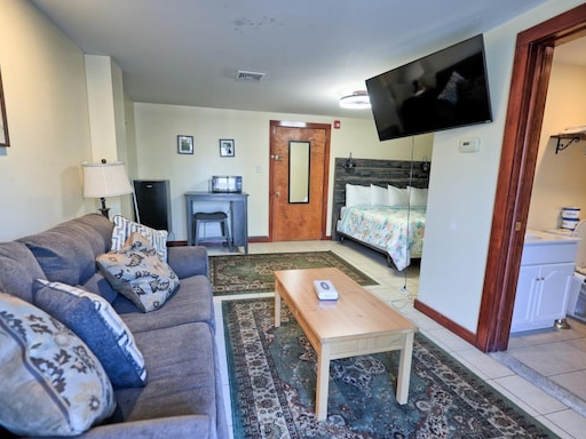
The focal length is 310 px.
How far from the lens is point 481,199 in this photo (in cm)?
215

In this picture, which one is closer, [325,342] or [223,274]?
[325,342]

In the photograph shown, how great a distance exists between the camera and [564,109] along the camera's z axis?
2.60 m

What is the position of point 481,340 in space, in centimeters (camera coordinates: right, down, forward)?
(129, 83, 214)

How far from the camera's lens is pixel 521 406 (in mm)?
1633

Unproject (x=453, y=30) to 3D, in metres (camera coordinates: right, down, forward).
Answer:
(1.06, -1.25, 2.11)

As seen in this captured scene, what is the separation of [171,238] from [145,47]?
2.96m

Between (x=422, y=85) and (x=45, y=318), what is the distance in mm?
2487

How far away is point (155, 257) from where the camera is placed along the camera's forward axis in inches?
76.4

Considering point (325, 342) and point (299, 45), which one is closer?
point (325, 342)

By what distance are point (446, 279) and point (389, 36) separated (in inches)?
72.2

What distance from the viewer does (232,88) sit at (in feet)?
11.6

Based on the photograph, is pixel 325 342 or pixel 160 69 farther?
pixel 160 69

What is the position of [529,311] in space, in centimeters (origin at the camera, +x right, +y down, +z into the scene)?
(178, 70, 236)

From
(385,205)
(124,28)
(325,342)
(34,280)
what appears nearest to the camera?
(34,280)

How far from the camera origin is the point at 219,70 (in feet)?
9.61

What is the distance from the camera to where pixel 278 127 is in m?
5.04

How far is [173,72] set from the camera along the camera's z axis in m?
3.01

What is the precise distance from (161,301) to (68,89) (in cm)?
181

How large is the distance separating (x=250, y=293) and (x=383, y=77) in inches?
89.2

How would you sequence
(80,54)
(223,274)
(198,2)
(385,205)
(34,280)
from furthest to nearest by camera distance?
(385,205) > (223,274) > (80,54) > (198,2) > (34,280)

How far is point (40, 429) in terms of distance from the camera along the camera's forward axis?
68 cm

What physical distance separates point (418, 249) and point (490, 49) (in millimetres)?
2178
